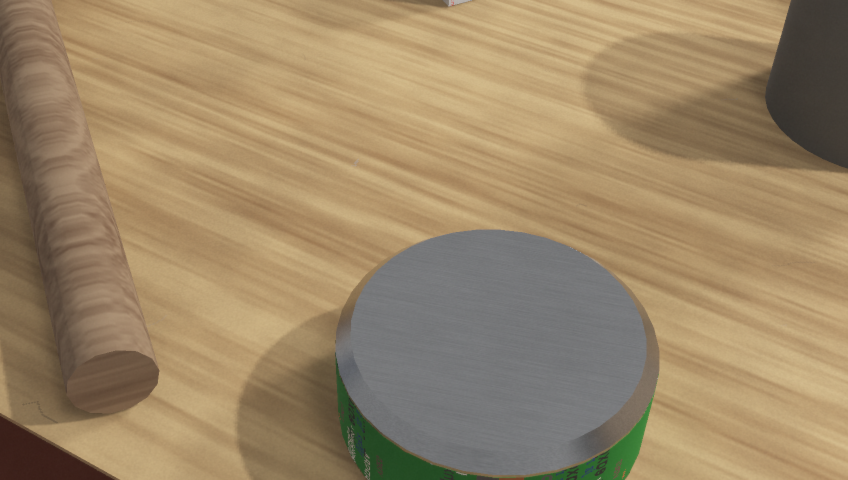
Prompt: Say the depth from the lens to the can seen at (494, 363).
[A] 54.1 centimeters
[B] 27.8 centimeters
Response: [B] 27.8 centimeters

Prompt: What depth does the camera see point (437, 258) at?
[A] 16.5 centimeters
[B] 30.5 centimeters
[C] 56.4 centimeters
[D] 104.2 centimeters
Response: [B] 30.5 centimeters

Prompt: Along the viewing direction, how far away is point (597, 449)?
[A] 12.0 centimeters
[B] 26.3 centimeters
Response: [B] 26.3 centimeters

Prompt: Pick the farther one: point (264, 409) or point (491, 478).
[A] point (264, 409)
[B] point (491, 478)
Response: [A] point (264, 409)

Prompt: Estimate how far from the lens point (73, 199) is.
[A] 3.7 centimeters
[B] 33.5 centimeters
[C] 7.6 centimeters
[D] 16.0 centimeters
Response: [B] 33.5 centimeters

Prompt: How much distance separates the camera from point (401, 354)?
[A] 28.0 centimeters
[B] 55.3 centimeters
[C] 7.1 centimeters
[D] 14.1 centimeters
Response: [A] 28.0 centimeters

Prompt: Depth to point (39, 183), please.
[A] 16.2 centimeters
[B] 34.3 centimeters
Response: [B] 34.3 centimeters

